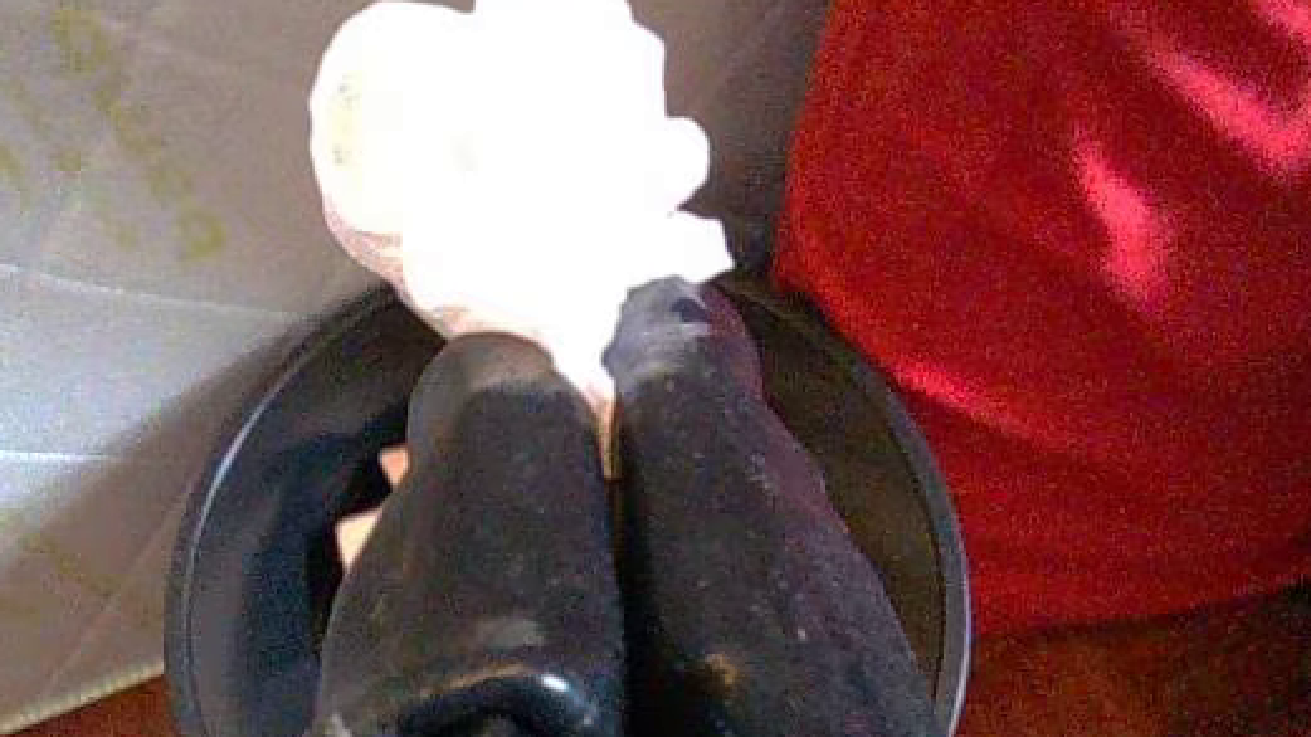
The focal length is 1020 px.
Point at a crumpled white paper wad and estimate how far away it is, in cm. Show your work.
Location: (507, 152)
Edge pixels: (345, 26), (684, 278)
Size in pixels = sqrt((684 - 345)**2 + (278 - 26)**2) = 422 px
Physical size ~ 3.8 cm
Distance = focal length * physical size / size in pixels = 1020 * 3.8 / 422 = 9.2 cm
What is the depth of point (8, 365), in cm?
38.2
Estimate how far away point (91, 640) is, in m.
0.583
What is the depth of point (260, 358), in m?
0.432
